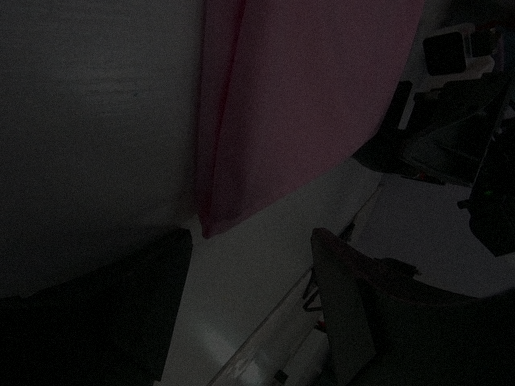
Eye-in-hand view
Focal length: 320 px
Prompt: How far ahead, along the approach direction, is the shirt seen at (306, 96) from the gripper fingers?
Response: approx. 2.0 inches

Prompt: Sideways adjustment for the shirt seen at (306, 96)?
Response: 1.1 inches to the right

